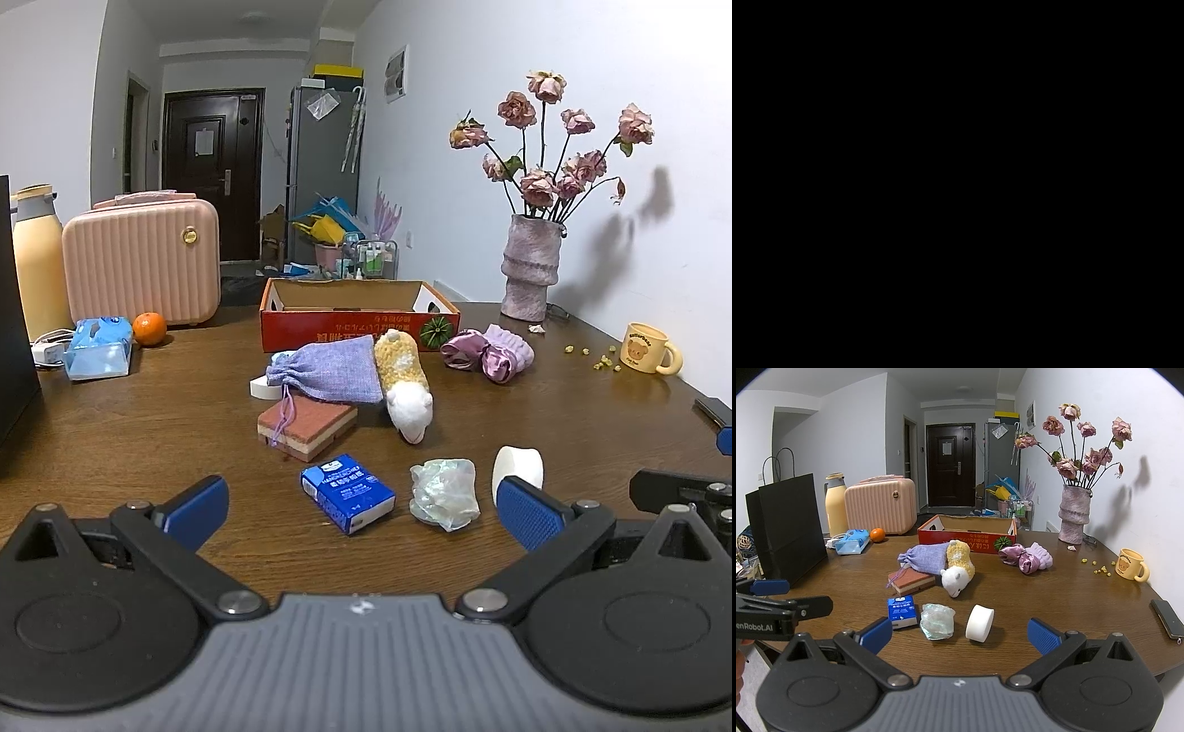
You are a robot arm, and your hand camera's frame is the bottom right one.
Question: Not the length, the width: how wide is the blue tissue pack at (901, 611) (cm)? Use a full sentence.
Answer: In reality, the blue tissue pack at (901, 611) is 5.5 cm wide.

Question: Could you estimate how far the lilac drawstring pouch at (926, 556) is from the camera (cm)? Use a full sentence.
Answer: Looking through the camera, the lilac drawstring pouch at (926, 556) is about 50.1 cm away.

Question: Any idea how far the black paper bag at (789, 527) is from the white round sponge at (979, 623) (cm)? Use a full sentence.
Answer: The actual distance between the black paper bag at (789, 527) and the white round sponge at (979, 623) is close to 62.2 cm.

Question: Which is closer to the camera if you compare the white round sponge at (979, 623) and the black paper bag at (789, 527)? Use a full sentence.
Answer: Weighing the white round sponge at (979, 623) against the black paper bag at (789, 527) for camera distance, the nearer is the white round sponge.

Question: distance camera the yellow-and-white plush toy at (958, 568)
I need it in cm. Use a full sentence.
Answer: Relative to the camera, the yellow-and-white plush toy at (958, 568) sits at a depth of 47.0 cm.

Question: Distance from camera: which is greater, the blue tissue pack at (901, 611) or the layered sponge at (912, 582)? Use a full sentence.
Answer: From the camera's viewpoint, the farther of the blue tissue pack at (901, 611) and the layered sponge at (912, 582) is the layered sponge.

